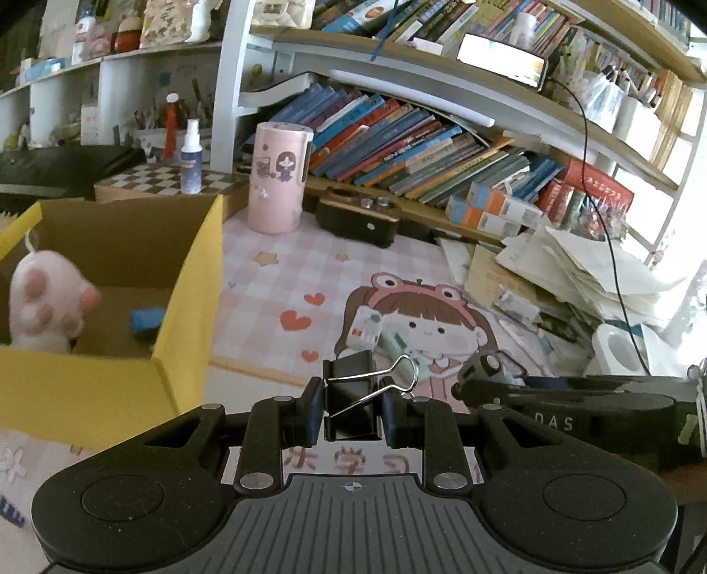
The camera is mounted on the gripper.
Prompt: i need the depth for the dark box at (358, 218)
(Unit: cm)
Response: about 51.0 centimeters

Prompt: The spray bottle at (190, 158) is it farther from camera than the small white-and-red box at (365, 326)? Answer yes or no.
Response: yes

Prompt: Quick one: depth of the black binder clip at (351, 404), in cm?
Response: about 12.5 centimeters

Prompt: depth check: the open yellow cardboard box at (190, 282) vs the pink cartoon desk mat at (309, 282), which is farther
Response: the pink cartoon desk mat

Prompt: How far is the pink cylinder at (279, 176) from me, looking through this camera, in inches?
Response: about 17.2 inches

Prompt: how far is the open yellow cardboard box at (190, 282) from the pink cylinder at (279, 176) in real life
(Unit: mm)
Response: about 288 millimeters

